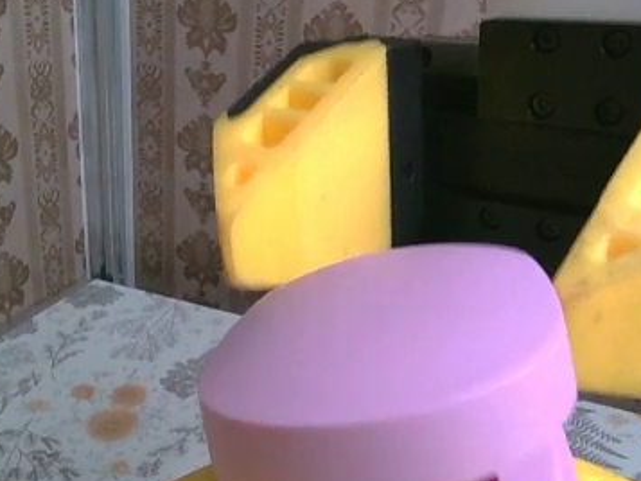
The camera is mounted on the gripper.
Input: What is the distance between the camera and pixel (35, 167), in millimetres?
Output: 744 mm.
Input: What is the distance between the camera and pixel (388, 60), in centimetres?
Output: 15 cm.
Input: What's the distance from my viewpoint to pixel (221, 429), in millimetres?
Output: 65 mm.
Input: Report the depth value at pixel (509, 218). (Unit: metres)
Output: 0.17 m.
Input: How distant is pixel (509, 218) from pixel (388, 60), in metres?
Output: 0.05 m.
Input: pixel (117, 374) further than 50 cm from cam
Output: Yes.
